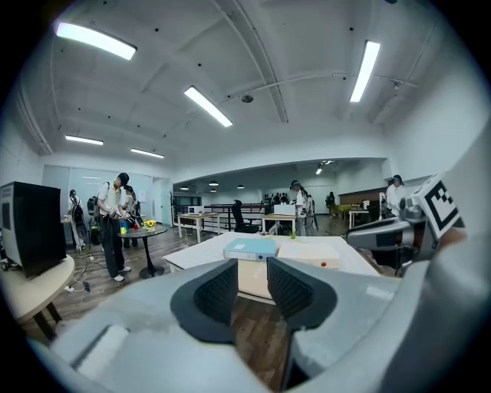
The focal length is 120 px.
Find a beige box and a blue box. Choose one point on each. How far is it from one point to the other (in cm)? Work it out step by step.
Beige box: at (312, 252), depth: about 55.5 cm
Blue box: at (251, 249), depth: about 67.7 cm
Gap across the image: about 33.3 cm
Depth gap = 67.7 - 55.5 = 12.2 cm
Straight-line distance = sqrt(gap across the image^2 + depth gap^2) = sqrt(33.3^2 + 12.2^2) = 35.5 cm
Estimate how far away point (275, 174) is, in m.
5.322
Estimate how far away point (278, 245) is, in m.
0.877
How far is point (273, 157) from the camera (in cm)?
302.8
